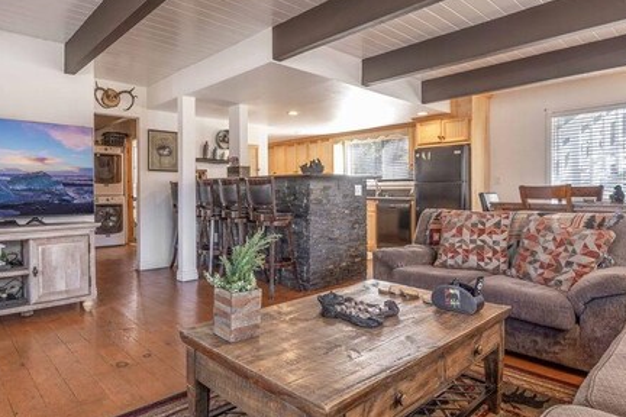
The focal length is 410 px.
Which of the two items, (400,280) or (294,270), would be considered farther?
(294,270)

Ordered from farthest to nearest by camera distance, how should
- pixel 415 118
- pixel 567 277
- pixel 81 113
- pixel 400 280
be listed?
pixel 415 118
pixel 81 113
pixel 400 280
pixel 567 277

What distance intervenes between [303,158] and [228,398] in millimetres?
7653

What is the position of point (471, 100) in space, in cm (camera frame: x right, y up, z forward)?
(225, 155, 595)

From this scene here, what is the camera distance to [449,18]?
3.48 m

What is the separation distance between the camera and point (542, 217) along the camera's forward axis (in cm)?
291

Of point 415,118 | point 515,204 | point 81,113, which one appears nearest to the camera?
point 81,113

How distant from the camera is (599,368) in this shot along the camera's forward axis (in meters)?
1.44

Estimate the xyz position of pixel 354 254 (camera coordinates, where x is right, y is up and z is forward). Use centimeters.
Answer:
(45, -51, 465)

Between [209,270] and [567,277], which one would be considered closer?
[567,277]

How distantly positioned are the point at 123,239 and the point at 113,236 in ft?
0.73

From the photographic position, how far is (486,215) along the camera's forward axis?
3.13 metres

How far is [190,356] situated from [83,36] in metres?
3.00

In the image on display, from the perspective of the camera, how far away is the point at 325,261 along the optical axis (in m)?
4.29

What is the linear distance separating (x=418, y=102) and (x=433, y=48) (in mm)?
1562

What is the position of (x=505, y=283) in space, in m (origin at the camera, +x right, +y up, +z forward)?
(1.16, -0.45, 2.57)

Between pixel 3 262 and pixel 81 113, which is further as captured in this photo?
pixel 81 113

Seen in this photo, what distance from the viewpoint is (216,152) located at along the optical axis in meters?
6.05

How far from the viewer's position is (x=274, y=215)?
3956mm

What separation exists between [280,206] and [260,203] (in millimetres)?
365

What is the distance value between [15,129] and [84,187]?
720 mm

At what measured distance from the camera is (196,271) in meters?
4.77

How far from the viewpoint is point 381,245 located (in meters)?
6.87
